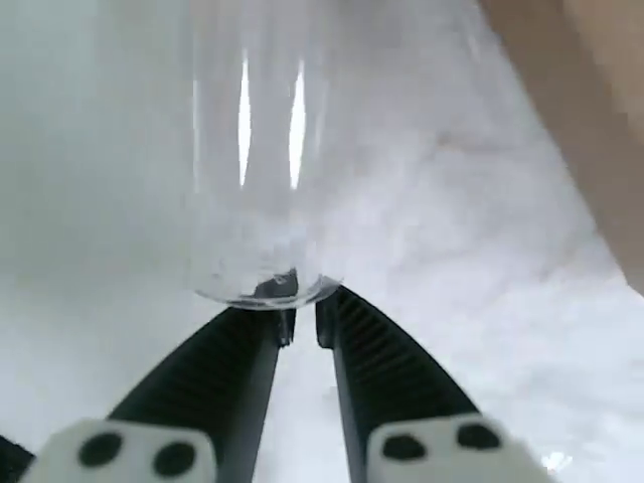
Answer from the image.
camera range gap point (82,358) over point (554,178): 2.9cm
